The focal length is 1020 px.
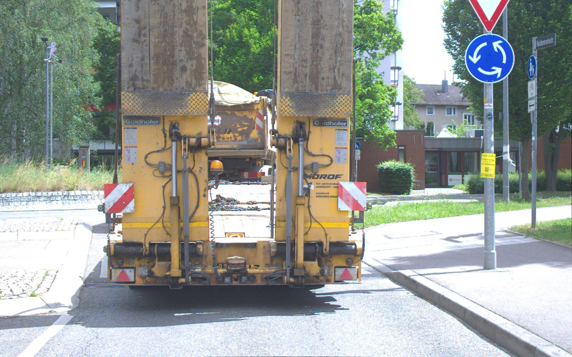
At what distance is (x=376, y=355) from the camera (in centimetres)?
818

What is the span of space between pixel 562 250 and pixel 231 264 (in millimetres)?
6416

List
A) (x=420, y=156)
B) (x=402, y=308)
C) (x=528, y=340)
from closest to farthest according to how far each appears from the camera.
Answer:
1. (x=528, y=340)
2. (x=402, y=308)
3. (x=420, y=156)

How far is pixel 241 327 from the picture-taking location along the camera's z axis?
9280mm

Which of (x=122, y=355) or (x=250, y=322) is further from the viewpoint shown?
(x=250, y=322)

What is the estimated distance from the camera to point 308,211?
9789 mm

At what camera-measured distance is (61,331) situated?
908cm

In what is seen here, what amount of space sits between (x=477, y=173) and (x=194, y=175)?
58.4 metres

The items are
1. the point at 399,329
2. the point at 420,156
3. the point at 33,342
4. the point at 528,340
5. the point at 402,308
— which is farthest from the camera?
the point at 420,156

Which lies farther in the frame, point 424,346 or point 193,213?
point 193,213

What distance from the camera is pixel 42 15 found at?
55.8 metres

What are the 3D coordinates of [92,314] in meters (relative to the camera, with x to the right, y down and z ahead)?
(-1.90, 1.38, 10.10)

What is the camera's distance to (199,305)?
10.8 metres

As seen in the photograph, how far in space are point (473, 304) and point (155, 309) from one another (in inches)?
126

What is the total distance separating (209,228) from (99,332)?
1.46m

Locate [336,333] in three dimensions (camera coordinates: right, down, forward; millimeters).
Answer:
(474, 1429, 9279)

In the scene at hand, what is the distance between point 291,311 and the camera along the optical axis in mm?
10217

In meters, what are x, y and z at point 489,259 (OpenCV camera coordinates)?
(2.88, 1.17, 14.28)

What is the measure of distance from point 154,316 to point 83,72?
4994 centimetres

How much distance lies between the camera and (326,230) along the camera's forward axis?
987 cm

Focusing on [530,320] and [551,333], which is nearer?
[551,333]

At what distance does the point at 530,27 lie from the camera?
1166 inches

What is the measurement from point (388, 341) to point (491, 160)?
193 ft
